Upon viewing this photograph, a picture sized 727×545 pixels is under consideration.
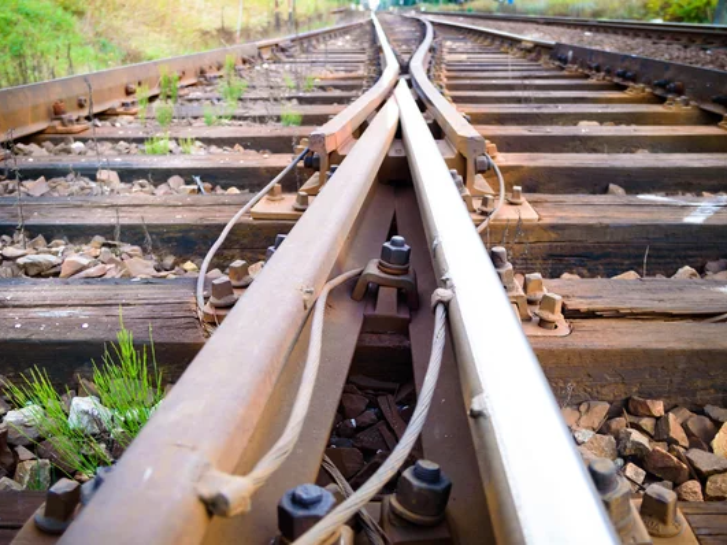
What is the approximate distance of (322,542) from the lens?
73 cm

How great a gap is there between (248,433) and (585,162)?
2529 mm

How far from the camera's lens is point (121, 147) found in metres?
3.51

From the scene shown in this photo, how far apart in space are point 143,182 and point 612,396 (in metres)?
2.25

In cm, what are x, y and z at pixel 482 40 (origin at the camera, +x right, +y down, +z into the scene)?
(193, -375, 1070)

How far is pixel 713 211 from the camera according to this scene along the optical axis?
90.5 inches

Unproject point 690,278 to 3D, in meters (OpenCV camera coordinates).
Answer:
(0.94, 0.02, 1.88)

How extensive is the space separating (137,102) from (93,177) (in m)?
1.96

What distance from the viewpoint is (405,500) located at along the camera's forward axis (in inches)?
34.1

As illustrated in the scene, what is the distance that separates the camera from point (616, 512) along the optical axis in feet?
2.51

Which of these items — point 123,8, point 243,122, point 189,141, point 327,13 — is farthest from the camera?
point 327,13

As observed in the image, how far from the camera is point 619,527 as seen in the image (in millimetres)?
777

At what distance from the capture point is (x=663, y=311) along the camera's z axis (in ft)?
5.31

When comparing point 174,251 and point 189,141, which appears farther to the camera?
point 189,141

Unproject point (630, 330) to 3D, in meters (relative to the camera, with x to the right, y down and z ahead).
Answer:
(0.63, 0.14, 1.54)

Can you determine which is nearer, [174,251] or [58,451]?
[58,451]

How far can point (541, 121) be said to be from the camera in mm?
4132

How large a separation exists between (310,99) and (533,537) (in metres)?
4.60

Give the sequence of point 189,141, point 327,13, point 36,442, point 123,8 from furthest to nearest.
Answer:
1. point 327,13
2. point 123,8
3. point 189,141
4. point 36,442

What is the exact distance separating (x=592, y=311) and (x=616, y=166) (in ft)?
4.68

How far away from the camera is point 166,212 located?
2.41 meters

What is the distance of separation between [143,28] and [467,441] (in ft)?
44.8

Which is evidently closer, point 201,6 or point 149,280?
point 149,280
